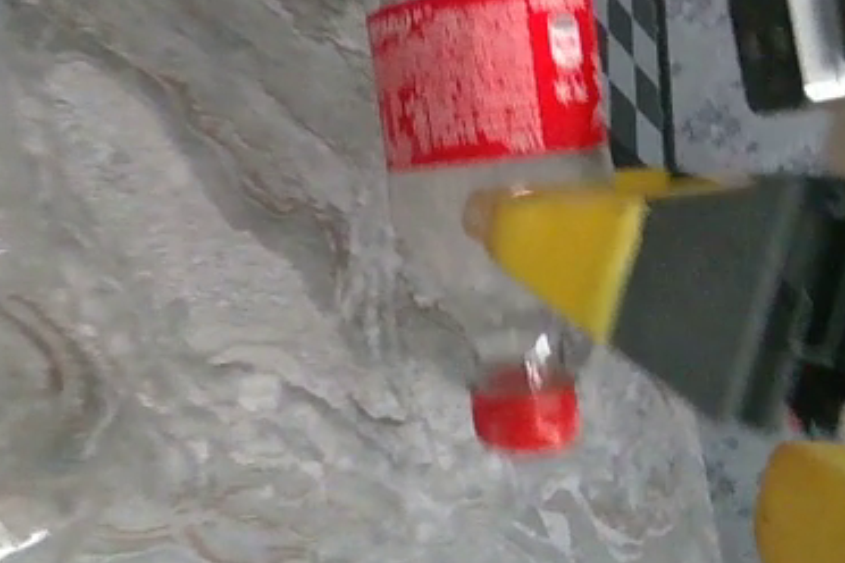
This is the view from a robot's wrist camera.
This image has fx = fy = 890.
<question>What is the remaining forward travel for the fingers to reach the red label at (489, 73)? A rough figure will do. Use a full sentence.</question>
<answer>The forward offset of the red label at (489, 73) from the gripper's fingertips along the approach axis is 6 in.</answer>
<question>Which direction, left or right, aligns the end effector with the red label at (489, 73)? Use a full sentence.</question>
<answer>In this image, the red label at (489, 73) sits on the gripper's right.</answer>
